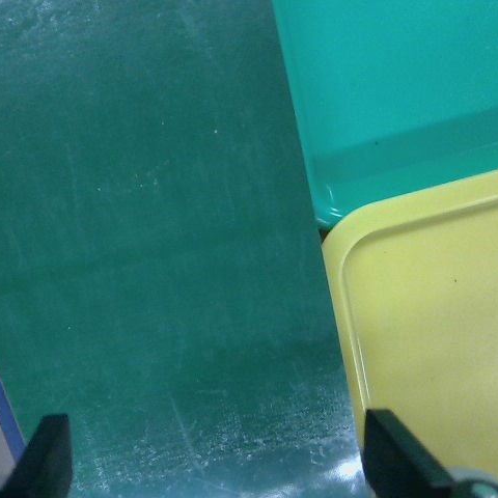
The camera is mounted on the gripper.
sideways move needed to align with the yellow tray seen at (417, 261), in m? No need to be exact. 0.13 meters right
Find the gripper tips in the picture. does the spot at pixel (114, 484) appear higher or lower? lower
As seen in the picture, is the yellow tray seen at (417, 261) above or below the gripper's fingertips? above
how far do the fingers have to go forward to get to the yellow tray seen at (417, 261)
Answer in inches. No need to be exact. about 5 inches
